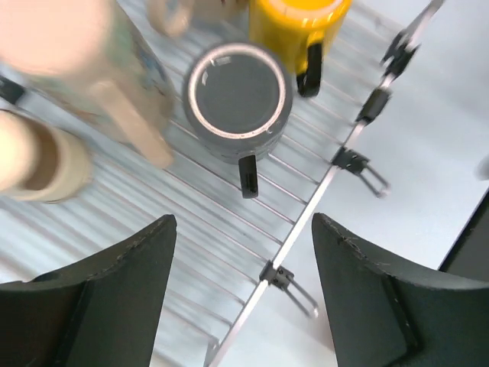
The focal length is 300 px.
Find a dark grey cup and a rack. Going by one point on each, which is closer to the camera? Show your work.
Dark grey cup: at (238, 95), depth ~ 22.4 cm
Rack: at (234, 241), depth ~ 33.8 cm
Comparison: 22.4 < 33.8
Closer: dark grey cup
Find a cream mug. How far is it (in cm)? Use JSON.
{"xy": [80, 51], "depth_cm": 17.0}
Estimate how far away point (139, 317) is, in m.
0.099
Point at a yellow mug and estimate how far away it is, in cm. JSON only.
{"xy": [299, 30], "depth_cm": 23.4}
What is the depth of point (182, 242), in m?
0.338
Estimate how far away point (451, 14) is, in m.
0.360
